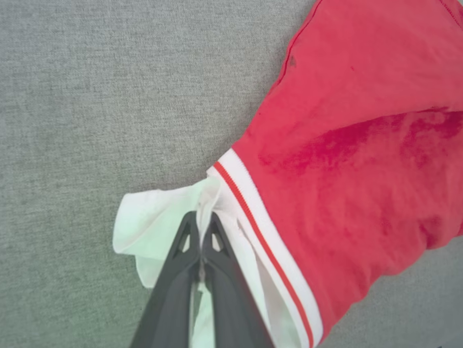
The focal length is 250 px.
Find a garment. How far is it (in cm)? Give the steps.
Position in the image: (375, 166)
Edges: (294, 37), (426, 249)
Apparent size = sqrt((426 - 294)^2 + (249 - 37)^2) = 250 px
True size: about 15.9 cm
Depth = focal length * true size / apparent size = 250 * 15.9 / 250 = 15.9 cm
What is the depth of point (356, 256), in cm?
13.4
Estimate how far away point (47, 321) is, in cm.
11.3
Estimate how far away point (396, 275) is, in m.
0.152
